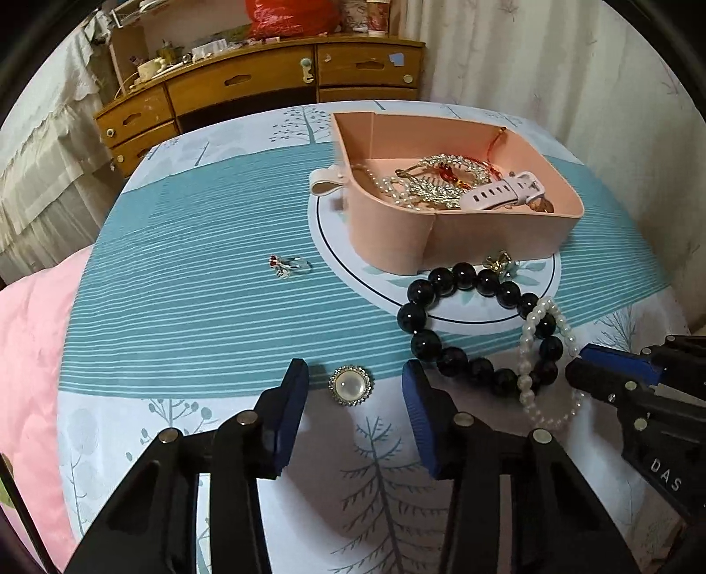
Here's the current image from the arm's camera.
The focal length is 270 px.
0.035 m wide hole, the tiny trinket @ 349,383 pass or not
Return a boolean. true
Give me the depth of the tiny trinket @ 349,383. roughly 0.125 m
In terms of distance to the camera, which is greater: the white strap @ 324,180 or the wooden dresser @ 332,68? the wooden dresser
